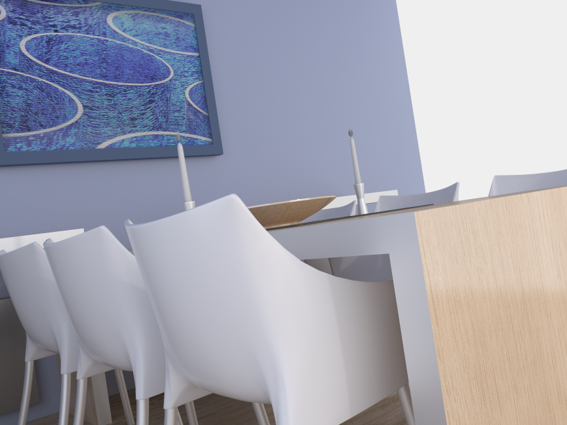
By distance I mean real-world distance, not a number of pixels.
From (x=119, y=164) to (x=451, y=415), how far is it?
2525mm

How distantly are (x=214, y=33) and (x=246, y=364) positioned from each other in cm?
295

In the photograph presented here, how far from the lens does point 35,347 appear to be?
218 centimetres

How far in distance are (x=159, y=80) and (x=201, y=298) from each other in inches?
97.0

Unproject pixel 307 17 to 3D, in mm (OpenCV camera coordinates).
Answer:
(167, -1376, 4096)

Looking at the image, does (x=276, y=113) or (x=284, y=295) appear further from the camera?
(x=276, y=113)

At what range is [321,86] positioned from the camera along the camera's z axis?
162 inches

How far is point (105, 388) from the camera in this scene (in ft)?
8.18

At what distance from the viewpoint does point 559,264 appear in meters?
1.24

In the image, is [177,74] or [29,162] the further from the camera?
[177,74]

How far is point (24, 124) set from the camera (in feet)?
9.15

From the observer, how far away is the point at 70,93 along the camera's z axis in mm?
2939

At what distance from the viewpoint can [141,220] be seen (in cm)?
317

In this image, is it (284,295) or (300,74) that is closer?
(284,295)

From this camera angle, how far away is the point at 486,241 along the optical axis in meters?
1.08

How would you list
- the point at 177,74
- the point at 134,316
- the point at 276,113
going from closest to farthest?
the point at 134,316
the point at 177,74
the point at 276,113

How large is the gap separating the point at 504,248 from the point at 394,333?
270 mm

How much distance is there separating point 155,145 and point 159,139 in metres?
0.05

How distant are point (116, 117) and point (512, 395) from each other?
2526 millimetres

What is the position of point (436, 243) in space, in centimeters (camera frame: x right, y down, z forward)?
(26, 5, 99)

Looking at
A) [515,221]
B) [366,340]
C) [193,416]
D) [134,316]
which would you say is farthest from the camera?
[193,416]

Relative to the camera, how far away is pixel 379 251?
1.03 metres

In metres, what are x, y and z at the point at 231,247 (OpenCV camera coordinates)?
(-0.09, 0.06, 0.97)
